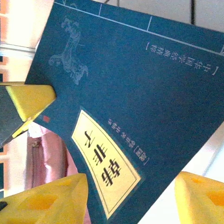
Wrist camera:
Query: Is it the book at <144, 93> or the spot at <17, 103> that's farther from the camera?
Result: the spot at <17, 103>
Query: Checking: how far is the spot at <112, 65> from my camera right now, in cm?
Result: about 14.0 cm
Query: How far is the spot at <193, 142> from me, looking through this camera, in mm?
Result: about 92 mm
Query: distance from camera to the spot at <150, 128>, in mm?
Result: about 112 mm
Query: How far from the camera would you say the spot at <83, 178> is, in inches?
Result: about 3.4 in
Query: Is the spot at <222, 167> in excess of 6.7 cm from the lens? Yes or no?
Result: yes
